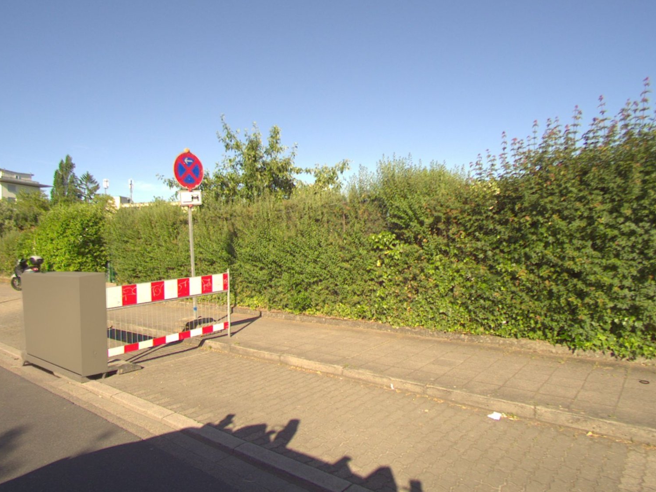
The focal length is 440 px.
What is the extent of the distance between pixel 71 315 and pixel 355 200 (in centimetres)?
657

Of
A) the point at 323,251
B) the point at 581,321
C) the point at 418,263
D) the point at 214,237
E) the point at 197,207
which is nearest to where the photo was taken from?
the point at 581,321

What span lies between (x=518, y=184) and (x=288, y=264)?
425 centimetres

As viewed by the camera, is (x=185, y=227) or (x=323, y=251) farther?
(x=185, y=227)

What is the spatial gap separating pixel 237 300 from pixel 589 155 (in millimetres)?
6708

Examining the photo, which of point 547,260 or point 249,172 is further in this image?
point 249,172

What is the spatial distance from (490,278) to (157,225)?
830 cm

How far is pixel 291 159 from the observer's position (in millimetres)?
11090

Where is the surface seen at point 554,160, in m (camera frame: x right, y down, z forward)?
(2.86, -1.05, 5.78)

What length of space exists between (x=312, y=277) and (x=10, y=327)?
19.3 feet

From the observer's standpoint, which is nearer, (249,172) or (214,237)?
(214,237)

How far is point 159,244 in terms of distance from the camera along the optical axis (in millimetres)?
10883

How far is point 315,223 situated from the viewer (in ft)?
26.0

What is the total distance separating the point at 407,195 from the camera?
670 cm

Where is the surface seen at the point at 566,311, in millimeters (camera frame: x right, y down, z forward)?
(2825, 757, 5421)

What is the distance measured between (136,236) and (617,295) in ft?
35.2

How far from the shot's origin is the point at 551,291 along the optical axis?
5.53 metres

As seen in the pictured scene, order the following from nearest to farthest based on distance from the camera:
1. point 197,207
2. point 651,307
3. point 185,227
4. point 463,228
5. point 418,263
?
point 651,307 → point 463,228 → point 418,263 → point 185,227 → point 197,207

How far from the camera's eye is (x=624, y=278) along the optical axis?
4843 millimetres

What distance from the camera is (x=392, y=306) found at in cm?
698

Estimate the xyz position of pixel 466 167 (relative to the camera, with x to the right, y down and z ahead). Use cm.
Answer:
(205, -114, 667)

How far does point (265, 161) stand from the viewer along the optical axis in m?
11.4

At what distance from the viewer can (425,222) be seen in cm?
665
